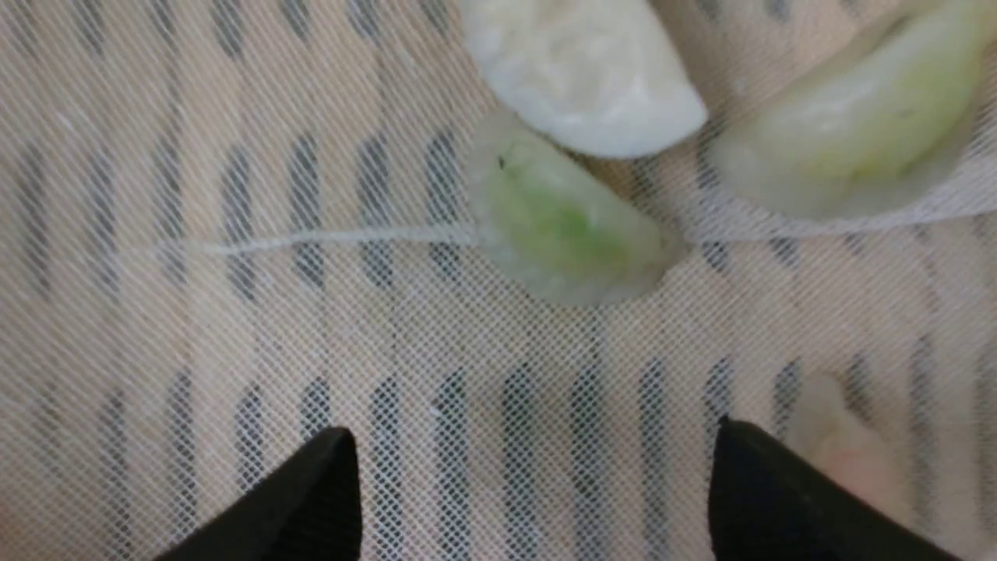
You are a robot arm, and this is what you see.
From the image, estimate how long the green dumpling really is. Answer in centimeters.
4.1
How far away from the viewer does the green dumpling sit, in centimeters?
12.3
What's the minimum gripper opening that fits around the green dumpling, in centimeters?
2.5
